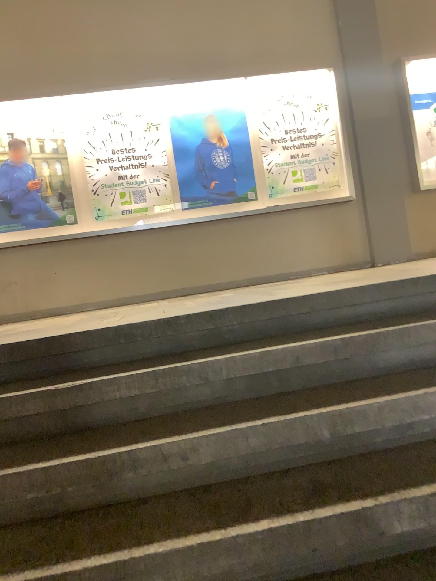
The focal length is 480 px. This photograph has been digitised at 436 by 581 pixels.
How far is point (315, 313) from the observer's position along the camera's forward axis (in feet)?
6.88

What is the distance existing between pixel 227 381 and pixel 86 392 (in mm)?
499

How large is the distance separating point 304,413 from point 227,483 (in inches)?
12.3

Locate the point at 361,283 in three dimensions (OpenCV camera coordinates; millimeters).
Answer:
(650, -2, 2176)

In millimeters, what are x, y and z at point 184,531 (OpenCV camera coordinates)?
(-81, 606, 1182)

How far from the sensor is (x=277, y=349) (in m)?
1.78

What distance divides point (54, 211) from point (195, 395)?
378 centimetres

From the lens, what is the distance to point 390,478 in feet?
4.26

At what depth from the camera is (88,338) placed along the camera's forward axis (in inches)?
78.2

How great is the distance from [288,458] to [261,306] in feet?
2.41

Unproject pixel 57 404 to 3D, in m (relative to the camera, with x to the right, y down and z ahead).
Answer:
(-0.56, 0.42, 1.68)

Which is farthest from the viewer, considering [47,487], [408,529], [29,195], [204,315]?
[29,195]

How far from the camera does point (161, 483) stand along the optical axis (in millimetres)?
1447

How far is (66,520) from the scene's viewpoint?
1347 millimetres

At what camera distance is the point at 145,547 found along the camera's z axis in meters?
1.15

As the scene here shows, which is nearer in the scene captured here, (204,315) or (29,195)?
(204,315)

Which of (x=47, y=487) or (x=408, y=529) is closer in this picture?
(x=408, y=529)

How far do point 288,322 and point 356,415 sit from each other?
635 millimetres

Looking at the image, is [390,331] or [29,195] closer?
[390,331]

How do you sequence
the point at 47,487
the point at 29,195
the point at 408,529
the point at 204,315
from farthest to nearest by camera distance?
the point at 29,195, the point at 204,315, the point at 47,487, the point at 408,529

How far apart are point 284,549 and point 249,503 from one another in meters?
0.14

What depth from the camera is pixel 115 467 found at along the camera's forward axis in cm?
141

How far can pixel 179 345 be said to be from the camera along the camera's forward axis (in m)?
2.03
